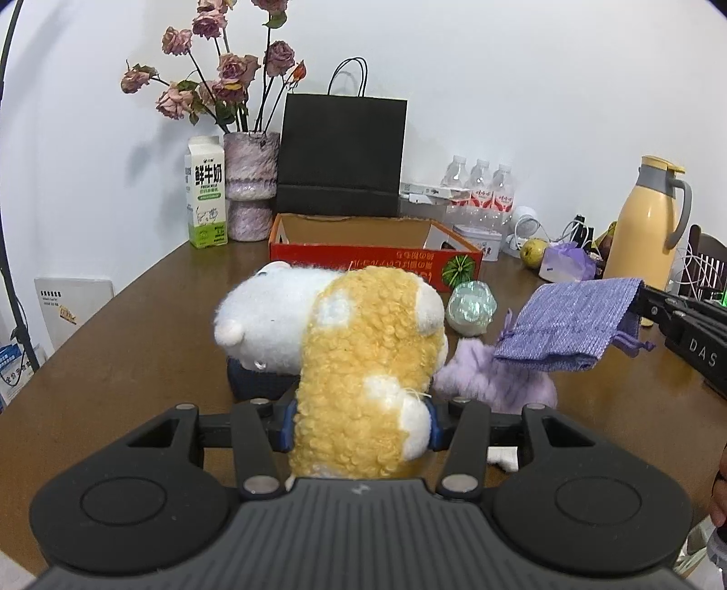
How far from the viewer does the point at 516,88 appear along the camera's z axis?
68.0cm

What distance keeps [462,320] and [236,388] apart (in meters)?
0.258

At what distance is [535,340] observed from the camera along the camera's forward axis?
192 mm

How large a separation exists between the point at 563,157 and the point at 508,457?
2.866 ft

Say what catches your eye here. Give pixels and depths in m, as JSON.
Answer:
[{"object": "purple pouch", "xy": [573, 325], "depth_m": 0.176}, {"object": "bench", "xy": [136, 341], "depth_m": 0.331}]

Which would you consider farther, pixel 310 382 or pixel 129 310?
pixel 129 310

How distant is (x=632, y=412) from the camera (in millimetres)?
274

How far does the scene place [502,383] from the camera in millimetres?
232

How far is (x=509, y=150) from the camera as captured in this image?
2.475 ft

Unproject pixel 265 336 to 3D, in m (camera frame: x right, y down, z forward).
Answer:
(-0.041, 0.015, 0.139)

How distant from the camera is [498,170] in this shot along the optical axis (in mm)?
762

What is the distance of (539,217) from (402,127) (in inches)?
18.71

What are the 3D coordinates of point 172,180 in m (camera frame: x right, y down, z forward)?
(-0.490, -0.316, 0.743)

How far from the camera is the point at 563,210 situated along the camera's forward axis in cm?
82.3

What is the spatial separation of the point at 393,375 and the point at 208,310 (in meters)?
0.367

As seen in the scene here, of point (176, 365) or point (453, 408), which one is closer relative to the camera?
point (453, 408)

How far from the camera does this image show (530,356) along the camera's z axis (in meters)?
0.186

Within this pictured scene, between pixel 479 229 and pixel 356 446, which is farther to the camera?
pixel 479 229
